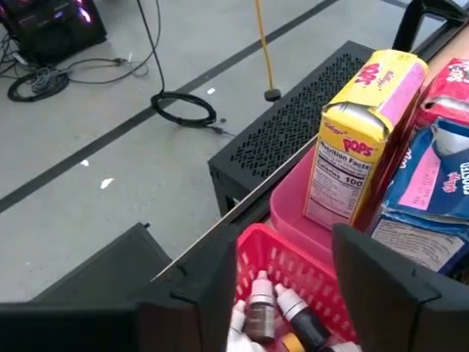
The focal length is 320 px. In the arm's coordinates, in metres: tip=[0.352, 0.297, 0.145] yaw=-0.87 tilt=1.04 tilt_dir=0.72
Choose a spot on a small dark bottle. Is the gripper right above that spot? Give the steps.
Small dark bottle: pixel (311, 331)
Where the gripper would land: (274, 331)
Offset right in the image ≈ 0.023 m
Offset up in the image ≈ -0.001 m
Image right, in the arm's axes = (cos(yaw), sin(yaw)) = (cos(-0.87), sin(-0.87)) = (0.645, -0.764)
Image up, in the arm's axes = (-sin(yaw), cos(yaw)) = (0.764, 0.645)
Move = offset right * image right + offset up * image up = 0.023 * (0.645, -0.764) + (-0.001) * (0.764, 0.645) = (0.014, -0.018) m
Target = tip + move = (0.352, 0.297) + (0.014, -0.018) = (0.366, 0.279) m
Distance to move = sqrt(0.014^2 + (-0.018)^2) = 0.023 m
Lined up (within 0.02 m)? 0.023 >= 0.02, so no
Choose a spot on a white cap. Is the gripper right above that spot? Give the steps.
White cap: pixel (263, 285)
Where the gripper would land: (274, 331)
Offset right in the image ≈ -0.008 m
Offset up in the image ≈ 0.030 m
Image right, in the arm's axes = (cos(yaw), sin(yaw)) = (cos(-0.87), sin(-0.87)) = (0.645, -0.764)
Image up, in the arm's axes = (-sin(yaw), cos(yaw)) = (0.764, 0.645)
Move = offset right * image right + offset up * image up = -0.008 * (0.645, -0.764) + 0.030 * (0.764, 0.645) = (0.018, 0.025) m
Target = tip + move = (0.352, 0.297) + (0.018, 0.025) = (0.370, 0.322) m
Distance to move = sqrt(0.018^2 + 0.025^2) = 0.031 m
Lined up (within 0.02 m)? 0.031 >= 0.02, so no
